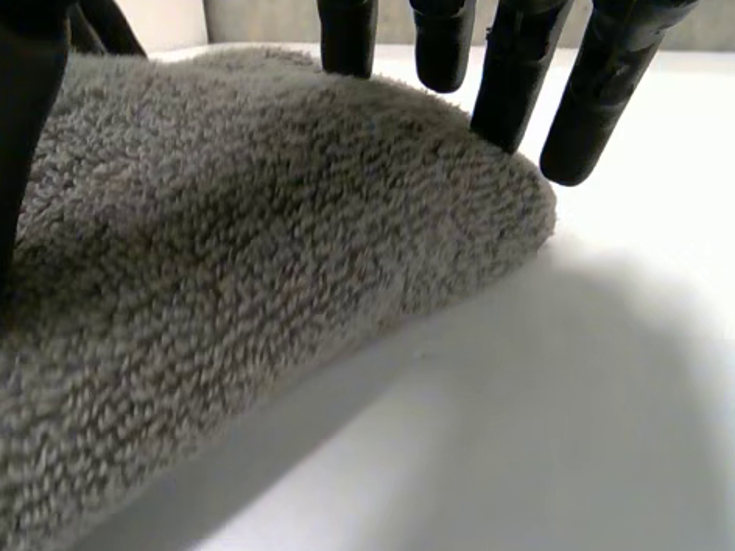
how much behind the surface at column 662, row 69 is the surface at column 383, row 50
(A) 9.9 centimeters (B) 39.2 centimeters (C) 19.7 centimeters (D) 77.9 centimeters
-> (C) 19.7 centimeters
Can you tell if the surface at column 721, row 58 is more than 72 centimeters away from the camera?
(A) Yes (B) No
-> (B) No
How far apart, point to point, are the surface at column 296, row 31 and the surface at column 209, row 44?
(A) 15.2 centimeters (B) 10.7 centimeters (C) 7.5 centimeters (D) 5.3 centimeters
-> (A) 15.2 centimeters
